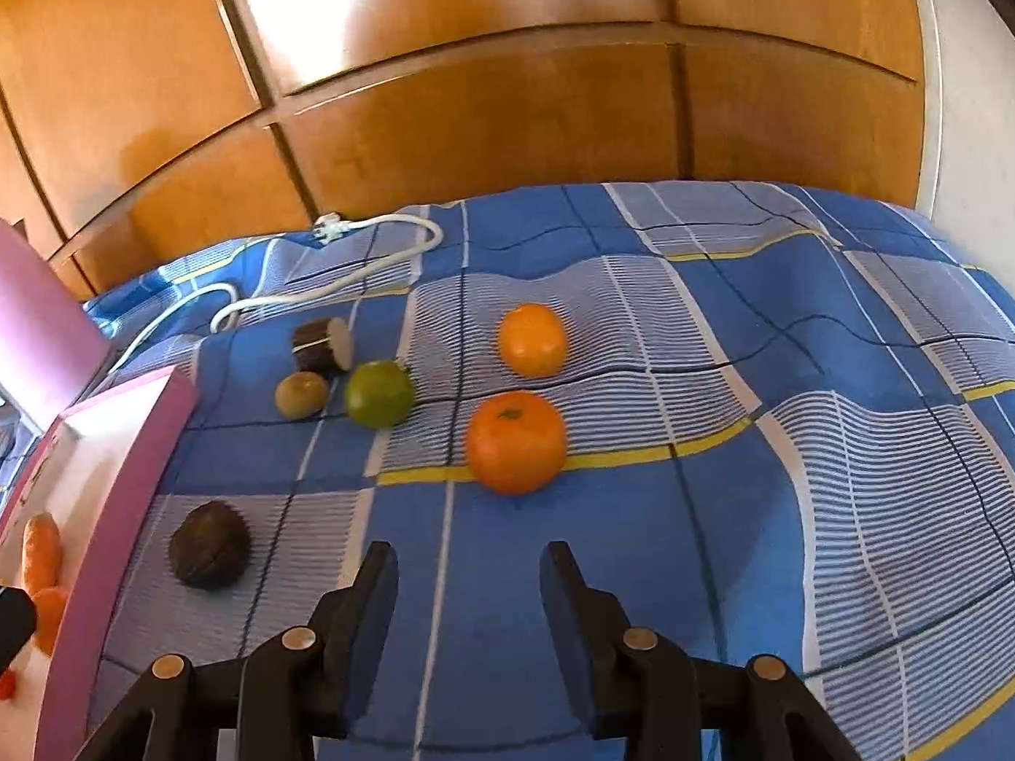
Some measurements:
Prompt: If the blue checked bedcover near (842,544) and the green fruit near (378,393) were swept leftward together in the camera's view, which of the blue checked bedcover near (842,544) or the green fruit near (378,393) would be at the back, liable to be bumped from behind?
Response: the blue checked bedcover

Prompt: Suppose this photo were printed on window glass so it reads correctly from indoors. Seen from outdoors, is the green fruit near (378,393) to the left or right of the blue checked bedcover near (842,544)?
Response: right

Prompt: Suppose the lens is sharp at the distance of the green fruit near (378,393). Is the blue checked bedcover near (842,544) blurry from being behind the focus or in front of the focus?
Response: in front of the focus

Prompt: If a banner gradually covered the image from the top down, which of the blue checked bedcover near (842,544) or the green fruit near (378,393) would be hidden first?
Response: the green fruit

